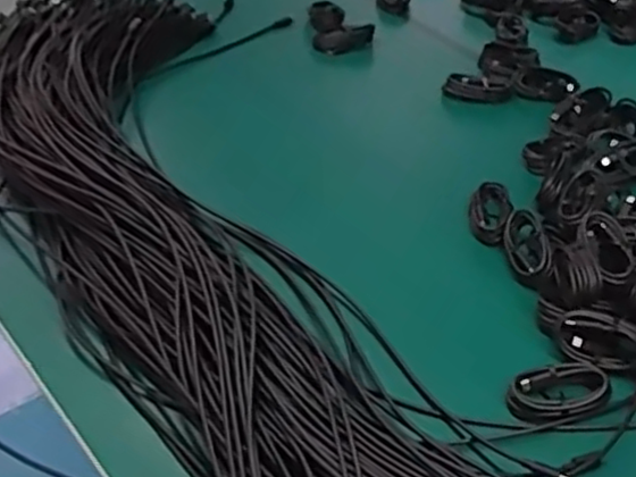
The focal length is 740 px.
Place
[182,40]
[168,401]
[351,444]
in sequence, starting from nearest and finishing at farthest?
[351,444] → [168,401] → [182,40]

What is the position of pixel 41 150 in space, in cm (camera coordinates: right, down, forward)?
(-22.6, -7.1, 70.1)

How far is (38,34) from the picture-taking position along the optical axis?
0.85 meters

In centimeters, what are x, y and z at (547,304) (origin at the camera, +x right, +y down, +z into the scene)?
(18.4, 5.3, 57.1)

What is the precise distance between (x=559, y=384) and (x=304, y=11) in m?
0.66

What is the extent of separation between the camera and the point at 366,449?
1.465ft

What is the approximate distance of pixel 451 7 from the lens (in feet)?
3.40

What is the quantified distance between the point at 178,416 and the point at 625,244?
14.41 inches

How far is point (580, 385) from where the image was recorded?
511mm

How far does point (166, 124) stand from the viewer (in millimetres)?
813

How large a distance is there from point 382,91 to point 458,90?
3.42 inches

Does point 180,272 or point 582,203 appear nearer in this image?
point 180,272

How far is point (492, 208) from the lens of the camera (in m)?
0.67

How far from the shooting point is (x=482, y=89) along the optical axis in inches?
33.10

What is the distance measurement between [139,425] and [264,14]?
2.027 ft

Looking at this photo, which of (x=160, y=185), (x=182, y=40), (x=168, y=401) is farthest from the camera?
(x=182, y=40)

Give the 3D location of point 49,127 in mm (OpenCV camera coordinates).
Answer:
(-225, -93, 718)

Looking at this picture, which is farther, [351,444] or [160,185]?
[160,185]

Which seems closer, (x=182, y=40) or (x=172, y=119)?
(x=172, y=119)

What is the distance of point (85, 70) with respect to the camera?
817 mm

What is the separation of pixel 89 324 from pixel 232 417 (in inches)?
6.95

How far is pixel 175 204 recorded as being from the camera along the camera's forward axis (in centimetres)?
69.9

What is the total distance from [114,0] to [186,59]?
0.12 meters
